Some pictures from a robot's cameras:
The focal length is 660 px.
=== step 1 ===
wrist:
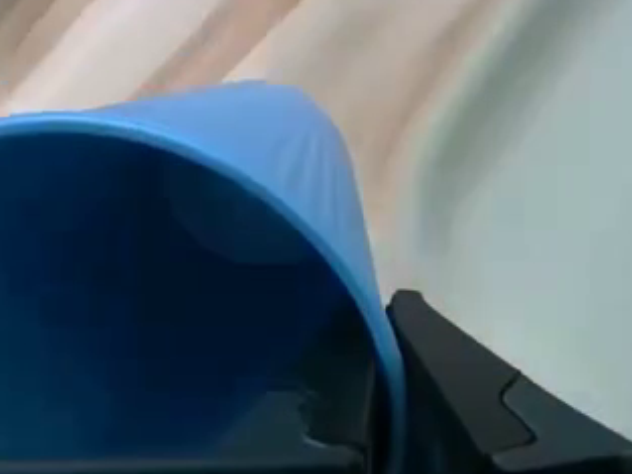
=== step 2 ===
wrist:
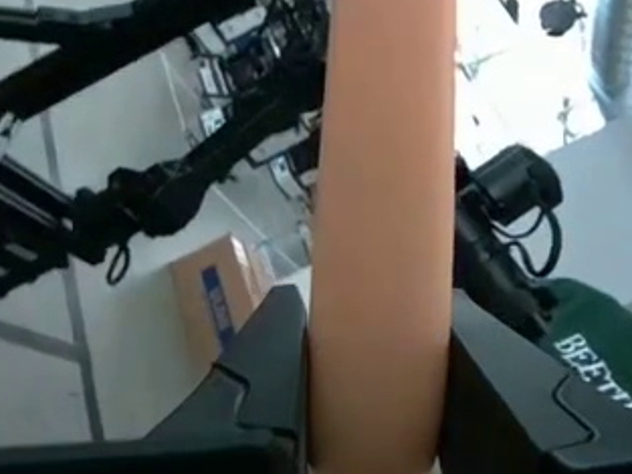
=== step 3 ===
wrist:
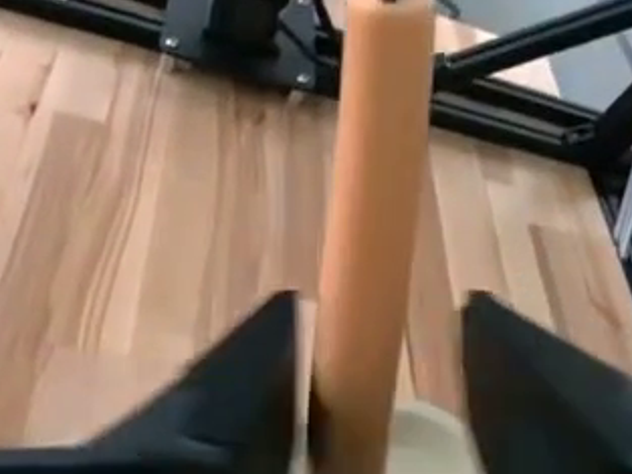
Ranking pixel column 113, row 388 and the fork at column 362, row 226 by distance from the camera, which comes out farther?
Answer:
pixel column 113, row 388
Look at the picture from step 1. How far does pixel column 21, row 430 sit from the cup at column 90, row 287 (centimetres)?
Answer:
around 3 cm
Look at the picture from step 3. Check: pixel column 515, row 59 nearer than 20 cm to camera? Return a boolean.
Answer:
false
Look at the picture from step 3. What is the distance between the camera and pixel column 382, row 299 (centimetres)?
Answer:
around 9 cm
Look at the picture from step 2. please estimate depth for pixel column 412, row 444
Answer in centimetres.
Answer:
around 9 cm
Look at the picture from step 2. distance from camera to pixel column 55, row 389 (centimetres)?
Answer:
around 219 cm
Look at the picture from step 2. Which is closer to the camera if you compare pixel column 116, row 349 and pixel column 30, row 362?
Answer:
pixel column 30, row 362
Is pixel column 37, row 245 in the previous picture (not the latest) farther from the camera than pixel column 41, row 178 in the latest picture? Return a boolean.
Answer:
true
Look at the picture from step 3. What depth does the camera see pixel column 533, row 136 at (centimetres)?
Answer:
around 62 cm
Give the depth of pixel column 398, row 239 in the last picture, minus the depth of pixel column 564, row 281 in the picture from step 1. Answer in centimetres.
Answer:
-15 cm
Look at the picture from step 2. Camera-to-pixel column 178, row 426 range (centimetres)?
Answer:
around 6 cm
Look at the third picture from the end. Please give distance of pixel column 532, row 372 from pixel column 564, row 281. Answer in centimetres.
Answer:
around 4 cm
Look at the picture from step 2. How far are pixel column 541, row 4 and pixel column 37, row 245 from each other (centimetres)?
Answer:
around 450 cm
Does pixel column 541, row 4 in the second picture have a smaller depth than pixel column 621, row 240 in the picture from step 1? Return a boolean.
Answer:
false
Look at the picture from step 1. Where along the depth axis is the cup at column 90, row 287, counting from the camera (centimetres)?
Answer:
around 14 cm
